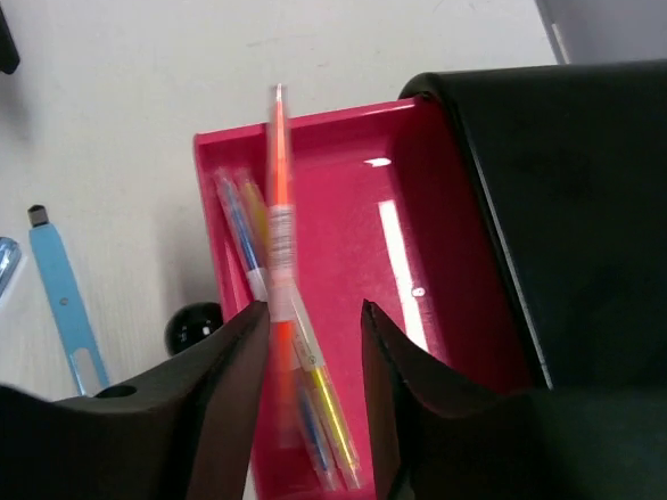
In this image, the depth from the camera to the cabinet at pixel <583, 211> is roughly 18.6 centimeters.
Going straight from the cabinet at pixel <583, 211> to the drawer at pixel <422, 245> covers 7.0 centimeters.
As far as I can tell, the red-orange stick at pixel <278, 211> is 17.7 centimeters from the camera.
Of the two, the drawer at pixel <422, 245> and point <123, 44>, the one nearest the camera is the drawer at pixel <422, 245>.
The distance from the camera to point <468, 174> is 18.1 centimeters.
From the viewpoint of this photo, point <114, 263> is 31.1 centimeters away.
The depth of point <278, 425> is 17.8 centimeters.
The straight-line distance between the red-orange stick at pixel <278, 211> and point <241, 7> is 30.5 centimeters.
